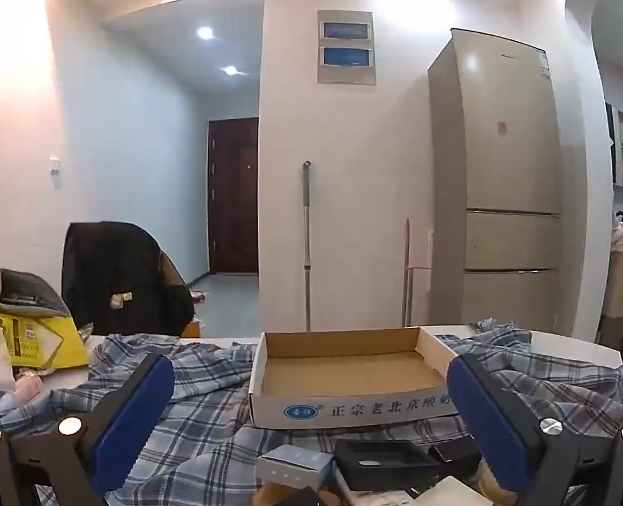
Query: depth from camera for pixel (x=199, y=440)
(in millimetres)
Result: Approximately 278 millimetres.
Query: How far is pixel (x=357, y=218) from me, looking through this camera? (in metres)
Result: I'd say 1.729 metres.
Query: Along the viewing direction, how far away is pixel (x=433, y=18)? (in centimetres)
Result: Approximately 154.7 centimetres.
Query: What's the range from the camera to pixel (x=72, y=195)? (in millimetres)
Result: Close to 1712 millimetres.
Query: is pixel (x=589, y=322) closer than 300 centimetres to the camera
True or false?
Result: True.
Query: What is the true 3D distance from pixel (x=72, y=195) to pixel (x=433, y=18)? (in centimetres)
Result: roughly 254.1 centimetres
